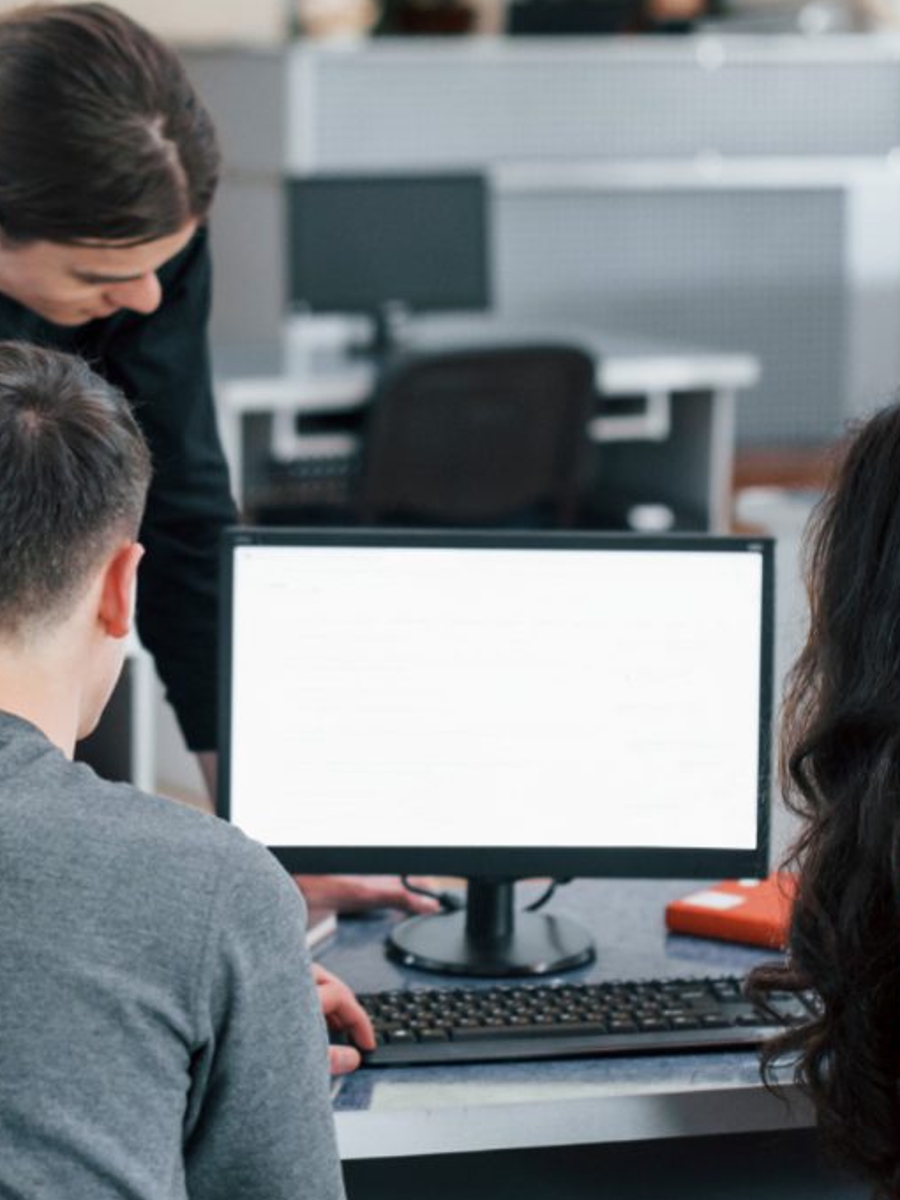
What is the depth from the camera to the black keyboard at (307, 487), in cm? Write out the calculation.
Opposite edges: (248, 492), (350, 491)
Actual span across the line of sight ≈ 19.7 cm
Span in pixels = √((350 − 248)² + (492 − 491)²) = 102 px
Focal length ≈ 2510 px
Distance from the camera = focal length × actual span ÷ span in pixels = 2510 × 19.7 ÷ 102 = 484.8 cm
